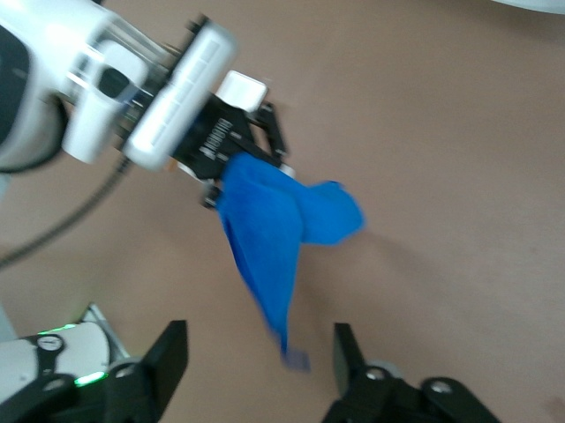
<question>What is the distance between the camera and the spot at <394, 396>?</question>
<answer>10.4cm</answer>
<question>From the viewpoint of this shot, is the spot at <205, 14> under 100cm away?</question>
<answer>yes</answer>
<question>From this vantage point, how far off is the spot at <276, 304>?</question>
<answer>24.8cm</answer>
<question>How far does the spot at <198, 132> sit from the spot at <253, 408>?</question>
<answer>51.8cm</answer>
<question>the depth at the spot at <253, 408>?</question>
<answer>59.6cm</answer>
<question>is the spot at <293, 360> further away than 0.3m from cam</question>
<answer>yes</answer>
